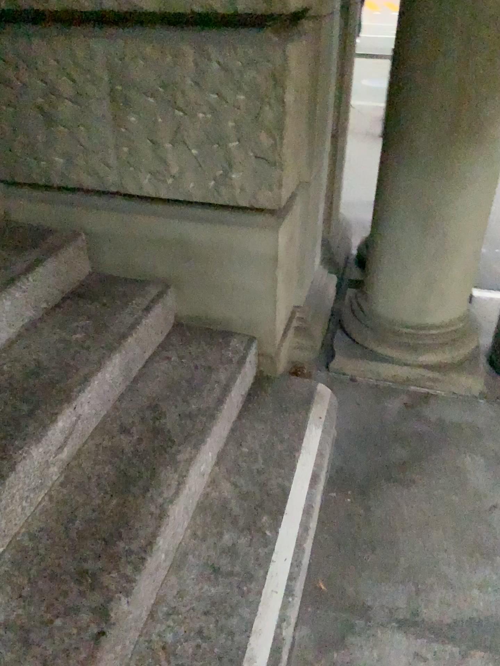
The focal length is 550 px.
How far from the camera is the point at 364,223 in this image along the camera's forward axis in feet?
9.86

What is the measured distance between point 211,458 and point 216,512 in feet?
0.56

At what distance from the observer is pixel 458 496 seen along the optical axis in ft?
5.61

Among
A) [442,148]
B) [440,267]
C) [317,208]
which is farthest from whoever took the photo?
[317,208]

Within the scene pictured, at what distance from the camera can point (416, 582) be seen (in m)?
1.48

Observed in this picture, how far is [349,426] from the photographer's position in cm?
200

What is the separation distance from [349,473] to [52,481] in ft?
3.06

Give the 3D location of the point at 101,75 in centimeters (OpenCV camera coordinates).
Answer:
(-42, -72, 159)

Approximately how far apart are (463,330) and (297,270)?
2.26ft

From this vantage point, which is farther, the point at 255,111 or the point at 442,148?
the point at 442,148

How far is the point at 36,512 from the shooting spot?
127 cm

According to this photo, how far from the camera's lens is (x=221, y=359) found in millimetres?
1805

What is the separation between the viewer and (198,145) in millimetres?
1629

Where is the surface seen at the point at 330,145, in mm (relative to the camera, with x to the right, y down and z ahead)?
(374, -824, 2523)

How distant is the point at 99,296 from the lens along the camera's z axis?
1.83 m

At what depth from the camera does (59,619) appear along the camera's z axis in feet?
3.55

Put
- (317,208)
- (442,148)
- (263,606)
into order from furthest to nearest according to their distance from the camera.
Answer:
(317,208) > (442,148) > (263,606)

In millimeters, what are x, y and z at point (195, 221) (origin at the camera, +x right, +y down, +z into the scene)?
(-173, -338, 1780)

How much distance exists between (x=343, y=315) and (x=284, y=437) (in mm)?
760

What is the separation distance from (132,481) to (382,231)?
129cm

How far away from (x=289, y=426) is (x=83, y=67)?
4.06 feet

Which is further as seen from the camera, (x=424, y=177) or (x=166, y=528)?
(x=424, y=177)

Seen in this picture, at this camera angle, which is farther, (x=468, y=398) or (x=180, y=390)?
(x=468, y=398)
